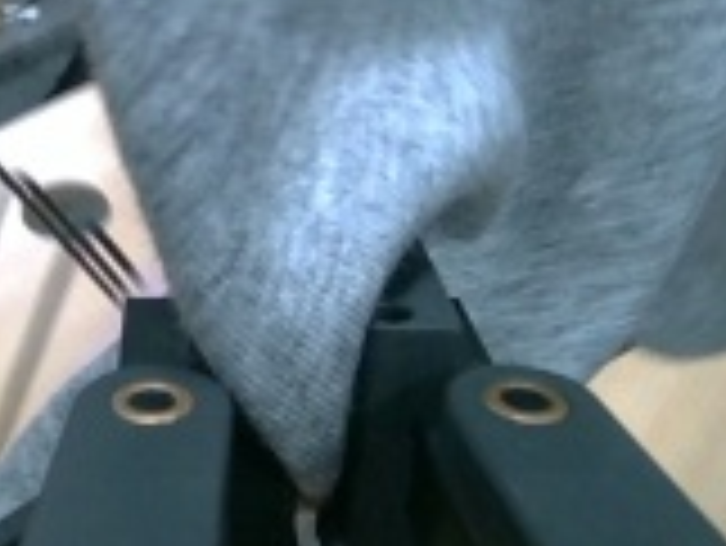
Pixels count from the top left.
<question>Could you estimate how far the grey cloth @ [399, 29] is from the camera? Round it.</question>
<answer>9 cm, roughly.</answer>
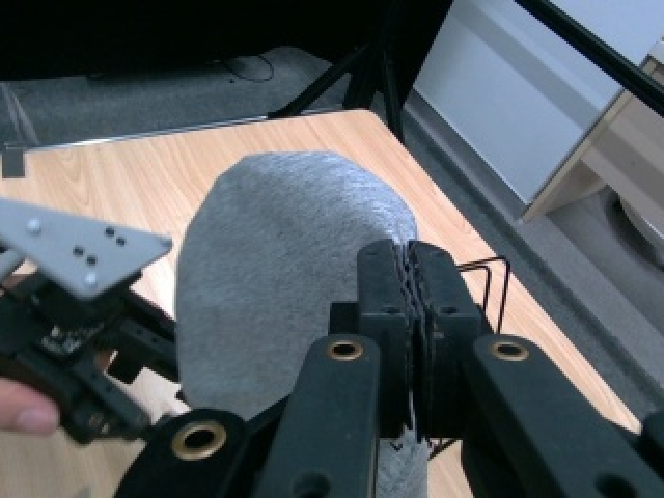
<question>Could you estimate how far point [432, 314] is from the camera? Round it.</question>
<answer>8 cm, roughly.</answer>
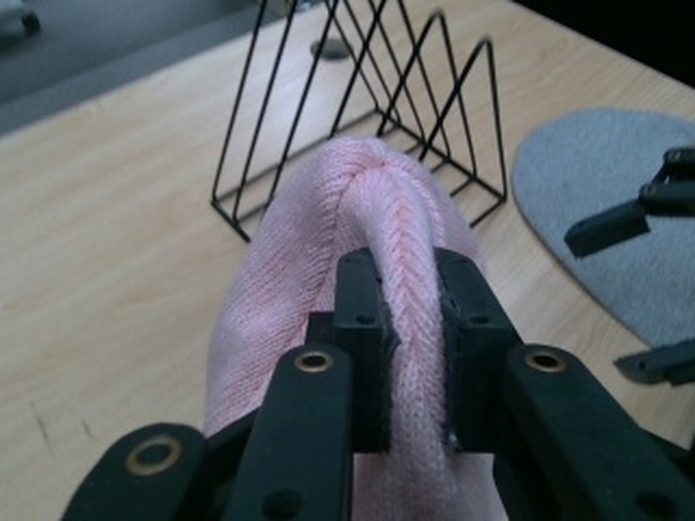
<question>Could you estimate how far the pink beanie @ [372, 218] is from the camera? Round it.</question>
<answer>11 cm, roughly.</answer>
